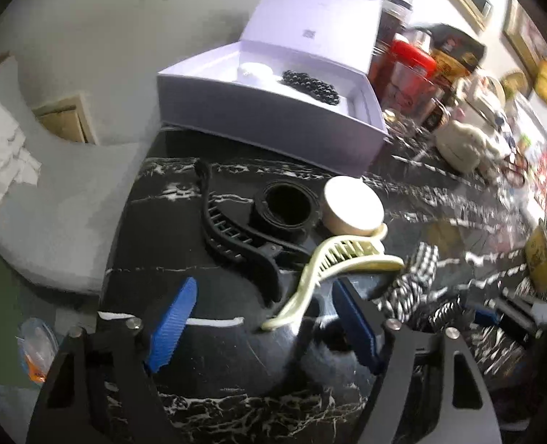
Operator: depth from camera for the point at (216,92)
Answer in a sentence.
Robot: The z-distance from the camera to the point at (216,92) is 16.8 centimetres.
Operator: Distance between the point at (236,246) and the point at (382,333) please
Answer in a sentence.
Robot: The distance of the point at (236,246) from the point at (382,333) is about 8.6 centimetres.
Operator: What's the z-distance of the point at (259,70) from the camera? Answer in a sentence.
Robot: In this image, the depth of the point at (259,70) is roughly 25.0 centimetres.
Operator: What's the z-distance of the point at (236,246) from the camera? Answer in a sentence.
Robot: The camera is separated from the point at (236,246) by 12.2 centimetres.
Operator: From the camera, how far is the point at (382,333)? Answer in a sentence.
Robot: The estimated depth of the point at (382,333) from the camera is 6.8 centimetres.
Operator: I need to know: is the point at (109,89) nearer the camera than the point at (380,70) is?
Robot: Nope.
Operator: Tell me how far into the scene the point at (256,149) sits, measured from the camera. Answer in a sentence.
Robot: Looking through the camera, the point at (256,149) is about 20.3 centimetres away.
